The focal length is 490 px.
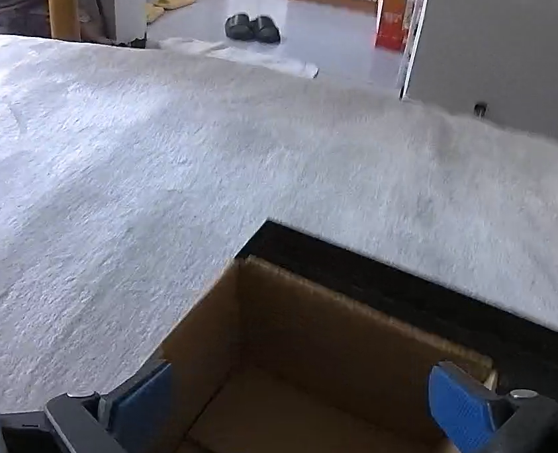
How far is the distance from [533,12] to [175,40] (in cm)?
135.3

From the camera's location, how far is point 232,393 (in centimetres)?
29.2

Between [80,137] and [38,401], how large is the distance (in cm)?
33.9

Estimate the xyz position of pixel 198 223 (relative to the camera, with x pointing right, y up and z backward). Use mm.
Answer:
(-70, 3, -432)

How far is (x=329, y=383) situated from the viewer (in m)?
0.280

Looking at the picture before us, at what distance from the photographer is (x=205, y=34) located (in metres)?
1.996

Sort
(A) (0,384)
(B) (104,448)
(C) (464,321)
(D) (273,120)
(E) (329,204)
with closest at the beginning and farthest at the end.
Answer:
1. (B) (104,448)
2. (A) (0,384)
3. (C) (464,321)
4. (E) (329,204)
5. (D) (273,120)

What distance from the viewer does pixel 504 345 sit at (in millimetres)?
338

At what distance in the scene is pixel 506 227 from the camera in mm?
466

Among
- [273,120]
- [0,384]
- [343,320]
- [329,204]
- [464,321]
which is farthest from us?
[273,120]

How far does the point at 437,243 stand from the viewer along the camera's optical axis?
1.451 ft

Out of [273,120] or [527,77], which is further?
[527,77]

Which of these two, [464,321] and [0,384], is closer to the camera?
[0,384]

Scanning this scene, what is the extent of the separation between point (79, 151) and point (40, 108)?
14.0 centimetres

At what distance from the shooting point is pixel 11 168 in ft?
1.549

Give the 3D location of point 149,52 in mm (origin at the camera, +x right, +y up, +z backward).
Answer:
(-204, 275, -728)

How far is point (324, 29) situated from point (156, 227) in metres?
1.986

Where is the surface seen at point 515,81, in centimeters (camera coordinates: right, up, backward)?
(73.8, 46.5, -138.2)

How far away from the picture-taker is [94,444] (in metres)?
0.071

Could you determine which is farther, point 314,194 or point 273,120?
point 273,120

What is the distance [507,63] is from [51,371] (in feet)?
4.883

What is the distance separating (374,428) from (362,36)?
213.4cm

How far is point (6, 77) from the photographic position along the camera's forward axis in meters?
0.654
